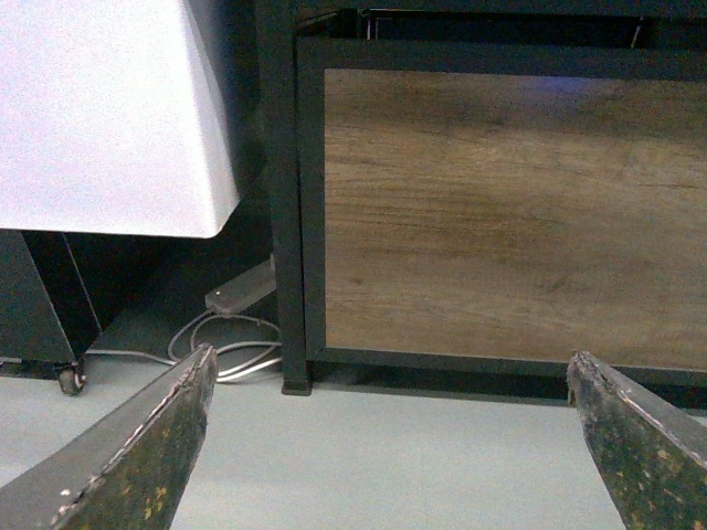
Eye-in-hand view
The floor located at (388, 463) lies at roughly 0.655 metres from the camera.
The spot at (676, 172) lies at roughly 0.477 metres from the camera.
The spot at (434, 231) lies at roughly 0.540 metres from the camera.
The spot at (611, 160) lies at roughly 0.475 metres from the camera.
The spot at (682, 327) lies at roughly 0.589 metres from the camera.
The spot at (513, 340) lies at roughly 0.630 metres from the camera.
